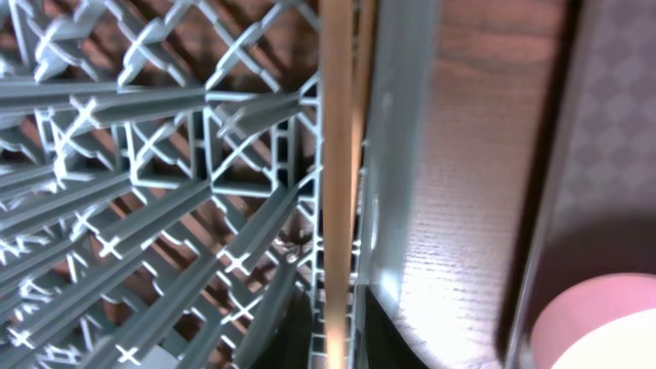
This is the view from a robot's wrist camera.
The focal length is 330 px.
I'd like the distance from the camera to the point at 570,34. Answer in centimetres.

Roughly 16.5 centimetres from the viewpoint.

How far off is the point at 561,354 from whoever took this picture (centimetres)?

Roughly 16.5 centimetres from the viewpoint.

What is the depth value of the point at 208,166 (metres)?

I'd say 0.194 metres.

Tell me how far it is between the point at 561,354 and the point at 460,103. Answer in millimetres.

They're about 138 millimetres apart.

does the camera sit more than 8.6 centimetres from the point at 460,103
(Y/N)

Y

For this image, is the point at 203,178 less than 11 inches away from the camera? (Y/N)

Y

